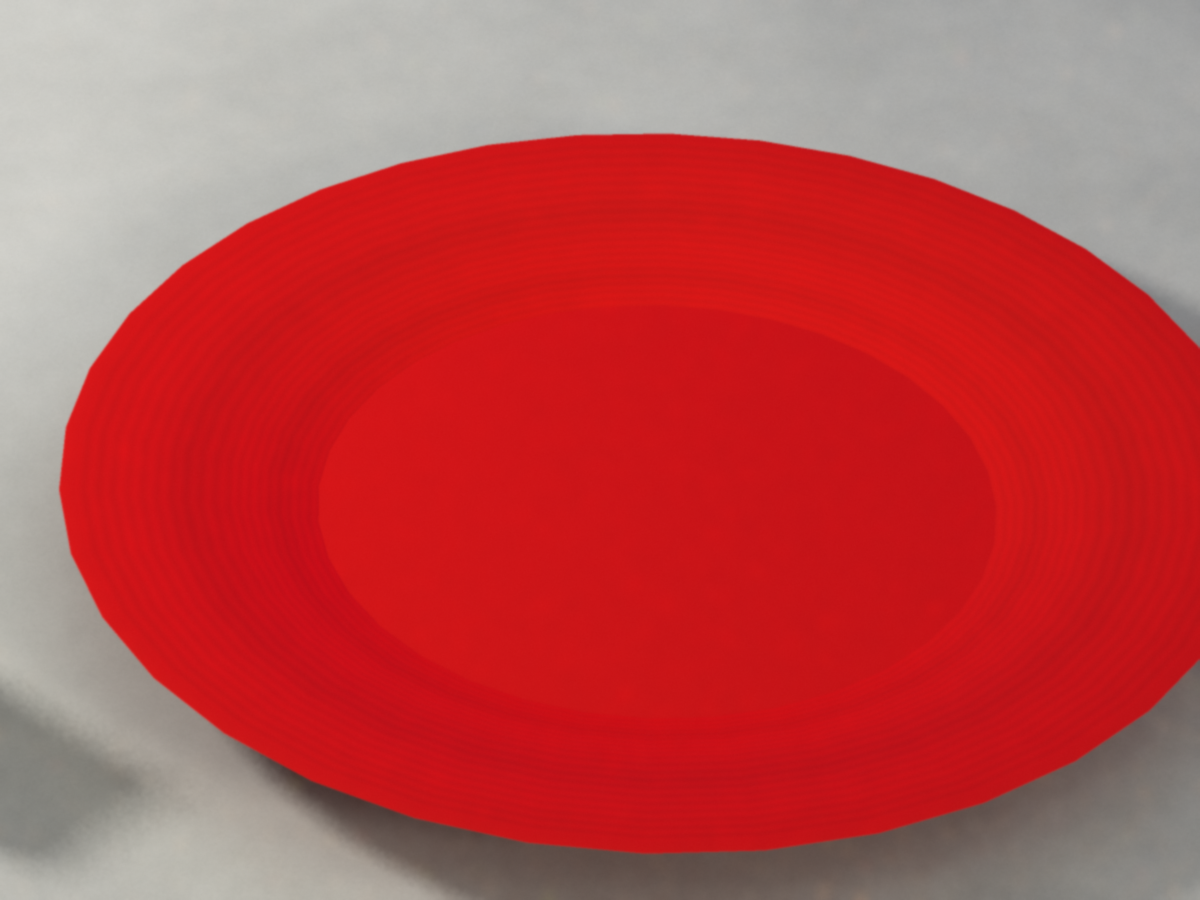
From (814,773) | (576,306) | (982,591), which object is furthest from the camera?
(576,306)

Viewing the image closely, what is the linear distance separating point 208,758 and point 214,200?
0.20m

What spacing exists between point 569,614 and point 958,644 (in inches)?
3.01

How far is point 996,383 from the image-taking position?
0.77 metres

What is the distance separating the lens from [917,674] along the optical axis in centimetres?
69.1

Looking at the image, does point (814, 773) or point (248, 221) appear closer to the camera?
point (814, 773)

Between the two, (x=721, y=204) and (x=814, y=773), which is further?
(x=721, y=204)

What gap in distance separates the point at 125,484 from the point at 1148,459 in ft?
0.68

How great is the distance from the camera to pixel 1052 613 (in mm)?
700

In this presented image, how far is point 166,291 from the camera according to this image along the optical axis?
773 mm

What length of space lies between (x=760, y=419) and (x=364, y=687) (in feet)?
0.41

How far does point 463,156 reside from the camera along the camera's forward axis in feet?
2.69

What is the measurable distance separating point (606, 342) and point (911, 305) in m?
0.07

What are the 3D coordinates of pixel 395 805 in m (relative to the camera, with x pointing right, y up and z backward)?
(-0.037, -0.064, -0.643)

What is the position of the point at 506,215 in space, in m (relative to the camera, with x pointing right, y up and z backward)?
(-0.021, 0.053, -0.808)

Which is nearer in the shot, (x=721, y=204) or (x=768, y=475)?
(x=768, y=475)

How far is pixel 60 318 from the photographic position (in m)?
0.79

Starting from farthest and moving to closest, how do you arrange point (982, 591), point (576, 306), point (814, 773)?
point (576, 306) → point (982, 591) → point (814, 773)

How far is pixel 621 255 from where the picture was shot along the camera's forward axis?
80.3 centimetres

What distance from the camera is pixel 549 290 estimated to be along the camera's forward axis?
79.5 centimetres

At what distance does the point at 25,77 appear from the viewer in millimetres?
877

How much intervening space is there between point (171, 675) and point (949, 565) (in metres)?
0.16

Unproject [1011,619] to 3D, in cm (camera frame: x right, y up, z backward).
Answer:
(8.1, -3.3, -70.2)
